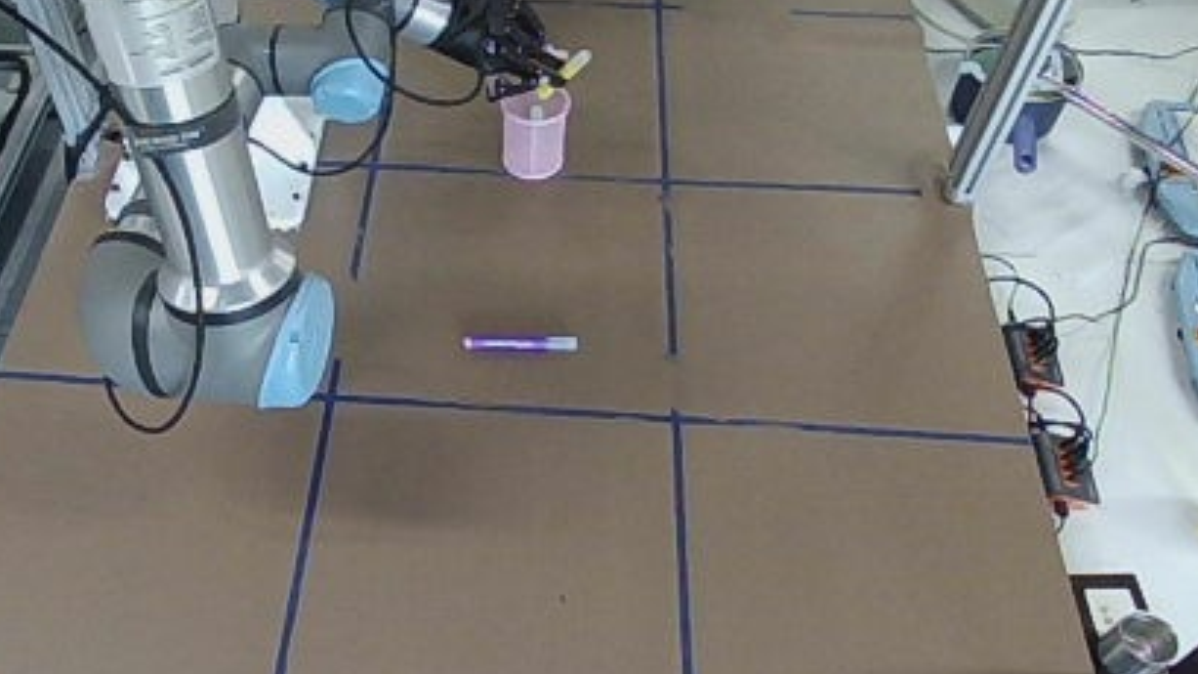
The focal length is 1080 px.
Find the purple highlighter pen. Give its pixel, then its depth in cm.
(478, 341), 129.3 cm
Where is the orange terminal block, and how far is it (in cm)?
(1061, 452), 129.1 cm
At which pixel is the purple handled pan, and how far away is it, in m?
(1041, 115), 1.614 m
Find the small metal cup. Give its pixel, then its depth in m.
(1137, 649), 1.090 m
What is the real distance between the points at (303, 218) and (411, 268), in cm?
16.7
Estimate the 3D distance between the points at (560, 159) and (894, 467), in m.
0.608
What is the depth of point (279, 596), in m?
1.112
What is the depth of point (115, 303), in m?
0.922
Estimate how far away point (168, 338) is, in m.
0.906
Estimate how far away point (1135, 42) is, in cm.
182.7
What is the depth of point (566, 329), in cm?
131.6
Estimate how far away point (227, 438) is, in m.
1.223
